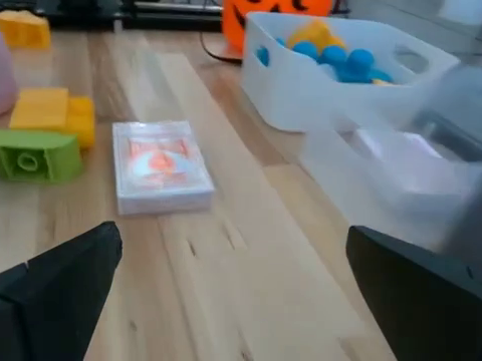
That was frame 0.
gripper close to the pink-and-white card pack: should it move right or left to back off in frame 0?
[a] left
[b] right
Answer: b
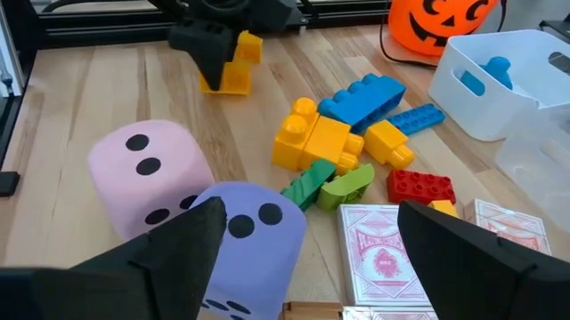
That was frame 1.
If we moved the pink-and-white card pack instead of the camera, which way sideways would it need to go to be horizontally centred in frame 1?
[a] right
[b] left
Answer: b
